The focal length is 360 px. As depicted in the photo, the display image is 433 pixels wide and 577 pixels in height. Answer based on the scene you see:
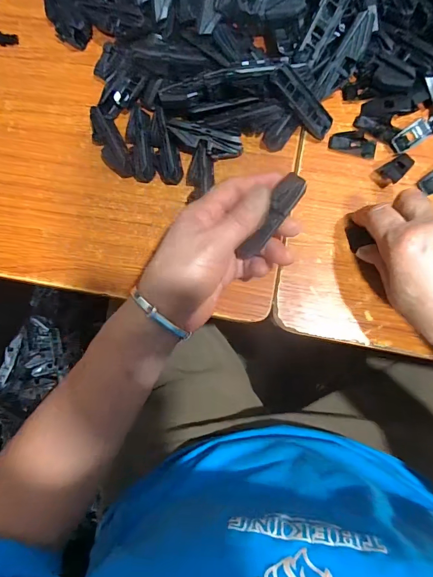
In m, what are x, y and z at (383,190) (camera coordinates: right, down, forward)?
(0.153, -0.090, 0.333)

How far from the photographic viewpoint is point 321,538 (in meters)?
0.218

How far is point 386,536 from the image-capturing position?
0.220 m

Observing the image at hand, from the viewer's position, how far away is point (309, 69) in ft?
1.062

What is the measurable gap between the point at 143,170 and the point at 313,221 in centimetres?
16.5

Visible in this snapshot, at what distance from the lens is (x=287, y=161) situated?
0.345m

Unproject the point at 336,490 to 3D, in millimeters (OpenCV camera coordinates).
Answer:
(95, 160, 289)

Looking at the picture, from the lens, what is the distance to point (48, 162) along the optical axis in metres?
0.370

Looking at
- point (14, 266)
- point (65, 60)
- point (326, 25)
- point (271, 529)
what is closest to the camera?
point (271, 529)

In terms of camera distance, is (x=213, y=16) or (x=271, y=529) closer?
(x=271, y=529)

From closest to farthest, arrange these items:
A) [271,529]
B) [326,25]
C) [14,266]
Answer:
[271,529]
[326,25]
[14,266]

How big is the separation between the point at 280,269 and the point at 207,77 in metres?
0.189

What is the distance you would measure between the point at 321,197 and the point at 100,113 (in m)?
0.222

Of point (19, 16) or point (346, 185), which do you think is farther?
point (19, 16)

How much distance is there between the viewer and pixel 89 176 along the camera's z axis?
36.2cm

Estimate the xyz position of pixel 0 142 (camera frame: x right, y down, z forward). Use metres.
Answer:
(-0.223, -0.150, 0.377)

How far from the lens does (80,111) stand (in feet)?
1.243

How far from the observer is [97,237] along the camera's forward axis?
351 mm

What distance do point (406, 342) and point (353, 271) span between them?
0.075 m

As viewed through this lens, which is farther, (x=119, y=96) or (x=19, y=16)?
(x=19, y=16)

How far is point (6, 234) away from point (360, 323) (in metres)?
0.347

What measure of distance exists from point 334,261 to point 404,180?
10.1 centimetres

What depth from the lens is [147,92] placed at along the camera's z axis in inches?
13.83
